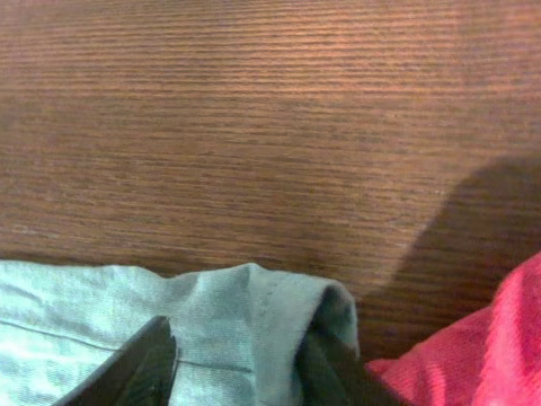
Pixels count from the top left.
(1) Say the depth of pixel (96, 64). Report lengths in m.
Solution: 0.14m.
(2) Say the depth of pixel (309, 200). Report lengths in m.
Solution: 0.12m.
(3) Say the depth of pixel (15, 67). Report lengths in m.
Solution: 0.14m.
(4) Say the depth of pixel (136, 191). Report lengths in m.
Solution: 0.13m.
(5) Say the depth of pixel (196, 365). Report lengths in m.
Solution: 0.11m.
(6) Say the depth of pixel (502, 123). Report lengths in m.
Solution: 0.12m.
